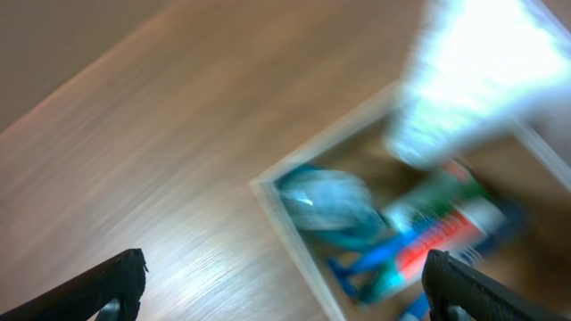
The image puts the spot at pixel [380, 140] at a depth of 321 mm.
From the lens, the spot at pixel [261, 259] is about 321 mm away.
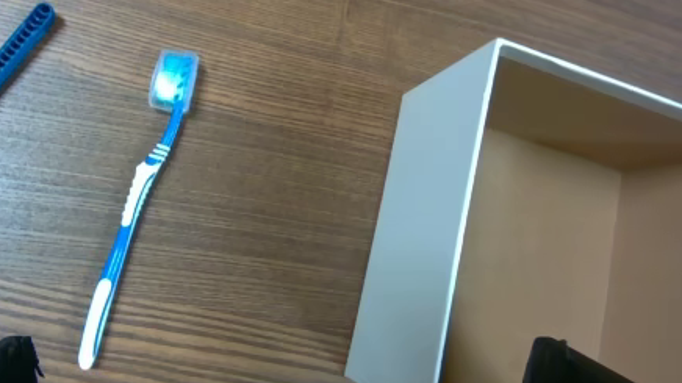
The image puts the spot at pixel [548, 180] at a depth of 375 mm.
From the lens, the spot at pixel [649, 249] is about 361 mm away.
